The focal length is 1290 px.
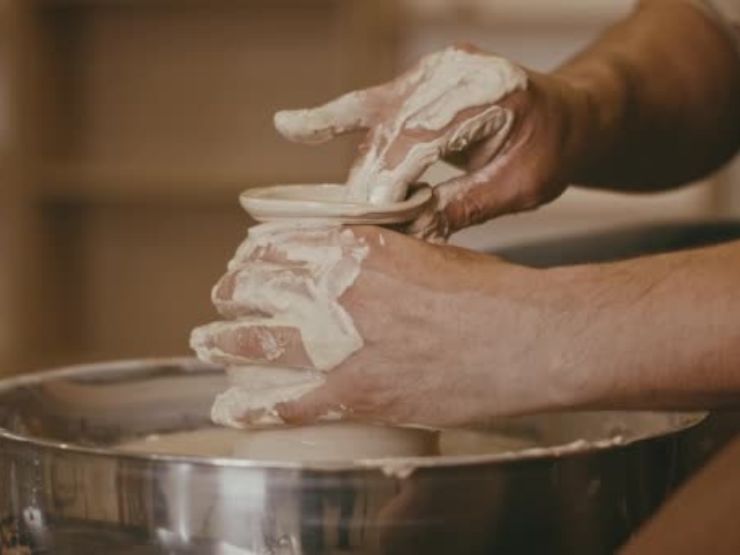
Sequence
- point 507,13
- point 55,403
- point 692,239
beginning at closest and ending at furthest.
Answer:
point 55,403
point 692,239
point 507,13

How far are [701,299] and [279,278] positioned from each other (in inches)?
9.0

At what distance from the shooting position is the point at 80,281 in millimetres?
3260

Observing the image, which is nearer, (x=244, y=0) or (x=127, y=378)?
(x=127, y=378)

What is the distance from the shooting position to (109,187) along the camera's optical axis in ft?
9.90

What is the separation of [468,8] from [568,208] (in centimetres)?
50

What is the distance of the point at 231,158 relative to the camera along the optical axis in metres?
3.22

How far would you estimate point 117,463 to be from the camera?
68cm

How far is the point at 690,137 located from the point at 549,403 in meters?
0.58

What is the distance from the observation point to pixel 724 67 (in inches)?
47.4

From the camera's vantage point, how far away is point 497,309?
2.23 feet

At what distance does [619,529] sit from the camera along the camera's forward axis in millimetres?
713

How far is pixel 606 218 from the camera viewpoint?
2.95 metres

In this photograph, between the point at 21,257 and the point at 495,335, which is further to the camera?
the point at 21,257

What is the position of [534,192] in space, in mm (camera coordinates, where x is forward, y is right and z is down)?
(896, 115, -59)

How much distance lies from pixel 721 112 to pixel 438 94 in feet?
1.63

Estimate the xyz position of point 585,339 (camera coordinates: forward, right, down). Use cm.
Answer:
(67, 11, 3)

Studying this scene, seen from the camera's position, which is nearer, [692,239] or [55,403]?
[55,403]

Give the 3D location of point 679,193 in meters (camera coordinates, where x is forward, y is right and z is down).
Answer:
(2.94, 0.71, -0.19)

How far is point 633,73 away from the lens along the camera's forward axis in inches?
43.0

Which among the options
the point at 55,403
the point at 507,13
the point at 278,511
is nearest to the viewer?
the point at 278,511

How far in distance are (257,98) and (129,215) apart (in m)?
0.44

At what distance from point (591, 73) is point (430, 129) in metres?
0.28
